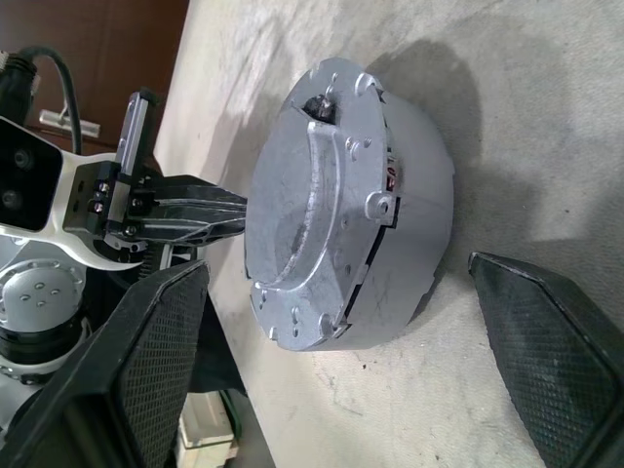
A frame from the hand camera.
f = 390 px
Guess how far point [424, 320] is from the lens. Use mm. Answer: 119mm.
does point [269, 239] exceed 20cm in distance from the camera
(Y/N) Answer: N
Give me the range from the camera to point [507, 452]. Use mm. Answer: Estimated at 91mm.
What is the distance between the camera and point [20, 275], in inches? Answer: It's 9.6in away.
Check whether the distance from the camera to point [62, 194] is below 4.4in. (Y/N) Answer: N
